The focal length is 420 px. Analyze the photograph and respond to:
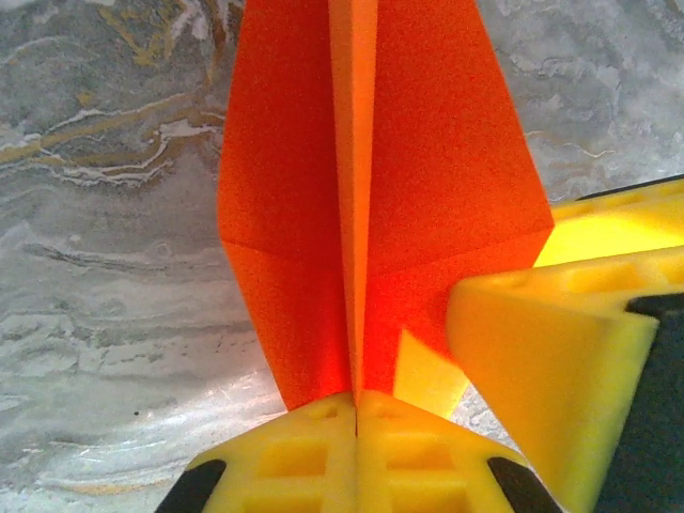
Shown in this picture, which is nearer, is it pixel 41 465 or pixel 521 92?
pixel 41 465

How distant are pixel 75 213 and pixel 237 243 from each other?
0.110 feet

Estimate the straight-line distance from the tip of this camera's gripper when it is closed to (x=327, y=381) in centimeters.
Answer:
1.1

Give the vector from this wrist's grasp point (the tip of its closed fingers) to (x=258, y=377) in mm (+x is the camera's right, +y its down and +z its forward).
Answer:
(-25, -3, 19)

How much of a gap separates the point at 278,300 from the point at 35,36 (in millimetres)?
70

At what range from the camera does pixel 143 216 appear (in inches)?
3.64

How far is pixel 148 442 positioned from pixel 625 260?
111 mm

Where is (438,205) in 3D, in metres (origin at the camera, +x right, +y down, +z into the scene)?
(0.020, -0.011, 0.092)

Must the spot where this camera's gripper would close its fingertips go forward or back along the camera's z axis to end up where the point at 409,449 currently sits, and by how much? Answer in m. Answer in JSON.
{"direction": "back", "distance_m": 0.022}

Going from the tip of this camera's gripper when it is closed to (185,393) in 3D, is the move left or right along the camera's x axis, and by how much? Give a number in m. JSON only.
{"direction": "left", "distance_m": 0.042}

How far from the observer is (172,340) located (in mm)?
101

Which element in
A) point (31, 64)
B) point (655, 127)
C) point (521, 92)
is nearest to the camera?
point (31, 64)

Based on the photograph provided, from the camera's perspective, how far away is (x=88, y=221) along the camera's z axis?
0.088 meters

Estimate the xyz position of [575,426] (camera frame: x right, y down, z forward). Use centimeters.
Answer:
(3.4, 2.5, 6.1)

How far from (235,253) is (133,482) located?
0.208 feet

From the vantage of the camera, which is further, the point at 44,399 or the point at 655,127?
the point at 655,127

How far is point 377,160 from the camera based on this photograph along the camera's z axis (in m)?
0.089

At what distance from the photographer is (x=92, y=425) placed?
0.317 feet

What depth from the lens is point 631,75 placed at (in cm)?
15.1

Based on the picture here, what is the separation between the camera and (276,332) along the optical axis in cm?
9.9

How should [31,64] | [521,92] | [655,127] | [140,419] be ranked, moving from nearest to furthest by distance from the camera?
[31,64]
[140,419]
[521,92]
[655,127]

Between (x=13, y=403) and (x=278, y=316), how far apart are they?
0.059m

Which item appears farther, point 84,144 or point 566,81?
point 566,81

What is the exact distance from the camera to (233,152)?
0.093m

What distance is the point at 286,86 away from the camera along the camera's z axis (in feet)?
0.294

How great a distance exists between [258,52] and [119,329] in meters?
0.069

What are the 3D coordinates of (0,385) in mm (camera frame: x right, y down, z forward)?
(-73, 27, 87)
